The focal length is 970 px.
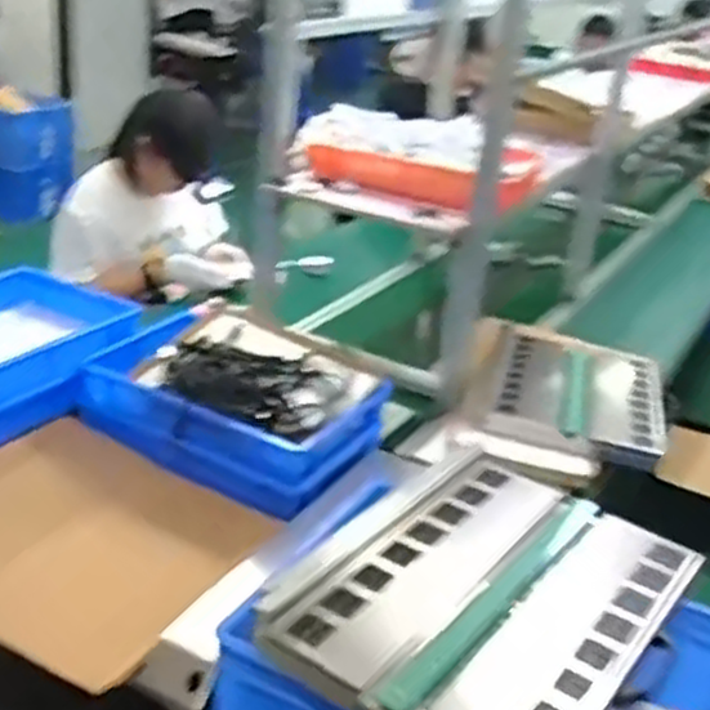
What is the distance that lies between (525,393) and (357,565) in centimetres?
94.3

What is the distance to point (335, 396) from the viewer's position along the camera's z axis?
1.552 metres

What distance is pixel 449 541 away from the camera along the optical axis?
120.1 cm

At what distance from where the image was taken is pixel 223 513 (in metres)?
1.454

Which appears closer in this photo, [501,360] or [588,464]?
[588,464]

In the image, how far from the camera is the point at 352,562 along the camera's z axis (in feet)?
3.633

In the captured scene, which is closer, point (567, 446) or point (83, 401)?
point (83, 401)

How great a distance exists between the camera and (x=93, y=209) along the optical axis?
2.194 meters

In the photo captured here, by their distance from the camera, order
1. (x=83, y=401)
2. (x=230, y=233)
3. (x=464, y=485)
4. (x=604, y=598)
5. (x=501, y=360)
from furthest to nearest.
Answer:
(x=230, y=233) > (x=501, y=360) > (x=83, y=401) > (x=464, y=485) > (x=604, y=598)

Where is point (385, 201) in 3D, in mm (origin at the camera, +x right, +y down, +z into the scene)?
(56, -279, 1773)

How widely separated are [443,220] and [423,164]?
0.121m

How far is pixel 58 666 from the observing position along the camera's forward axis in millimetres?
1238

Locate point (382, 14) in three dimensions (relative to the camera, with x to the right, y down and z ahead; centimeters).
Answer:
(6.0, -76.8, 220.8)

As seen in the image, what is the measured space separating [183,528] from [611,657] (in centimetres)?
66.7

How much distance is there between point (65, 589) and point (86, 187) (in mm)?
1122

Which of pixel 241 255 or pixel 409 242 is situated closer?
pixel 241 255

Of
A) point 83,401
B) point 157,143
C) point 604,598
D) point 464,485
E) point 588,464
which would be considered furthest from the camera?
point 157,143

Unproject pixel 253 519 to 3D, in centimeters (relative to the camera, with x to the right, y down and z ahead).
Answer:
(-15.4, 25.0, 145.8)

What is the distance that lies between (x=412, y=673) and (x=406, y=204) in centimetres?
100.2

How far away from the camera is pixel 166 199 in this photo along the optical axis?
7.549 feet

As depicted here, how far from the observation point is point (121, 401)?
149.4 cm

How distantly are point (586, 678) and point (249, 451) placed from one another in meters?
0.606

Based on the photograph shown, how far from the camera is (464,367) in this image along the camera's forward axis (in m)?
1.832
